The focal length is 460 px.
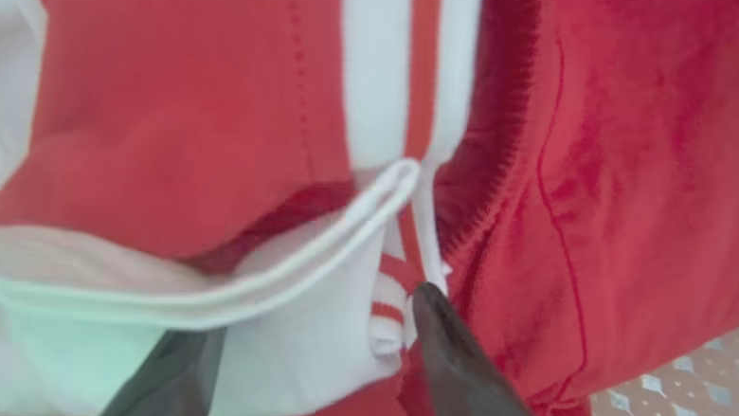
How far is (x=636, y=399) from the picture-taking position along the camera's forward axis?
0.140 m

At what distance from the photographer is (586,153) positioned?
0.129 meters

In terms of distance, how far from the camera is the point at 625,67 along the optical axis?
0.130 m

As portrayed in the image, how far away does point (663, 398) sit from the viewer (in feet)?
0.447

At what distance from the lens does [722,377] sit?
131mm

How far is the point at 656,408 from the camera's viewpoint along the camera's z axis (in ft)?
0.442
